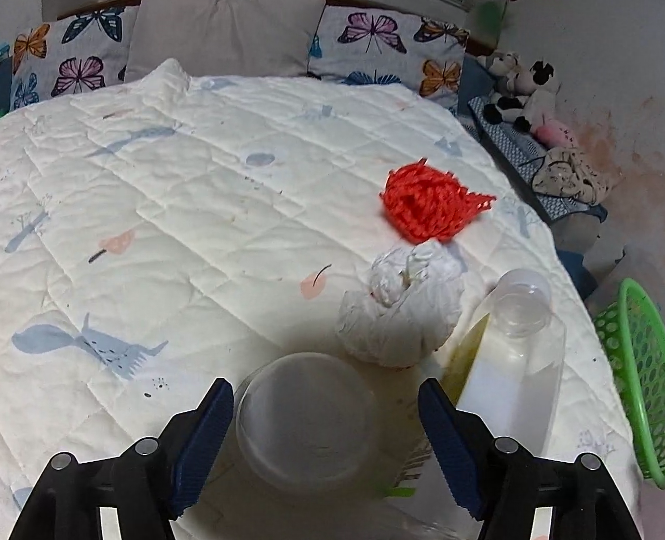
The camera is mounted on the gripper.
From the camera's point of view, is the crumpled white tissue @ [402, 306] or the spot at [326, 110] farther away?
spot at [326, 110]
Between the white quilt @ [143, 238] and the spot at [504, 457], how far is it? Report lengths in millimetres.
206
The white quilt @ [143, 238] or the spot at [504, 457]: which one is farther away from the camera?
white quilt @ [143, 238]
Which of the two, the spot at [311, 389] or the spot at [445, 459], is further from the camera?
spot at [311, 389]
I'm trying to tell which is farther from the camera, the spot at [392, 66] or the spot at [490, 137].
spot at [490, 137]
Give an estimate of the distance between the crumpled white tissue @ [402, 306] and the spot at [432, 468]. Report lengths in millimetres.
66
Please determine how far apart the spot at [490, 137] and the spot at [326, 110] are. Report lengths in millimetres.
1010
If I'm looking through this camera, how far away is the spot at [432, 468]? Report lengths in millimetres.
95
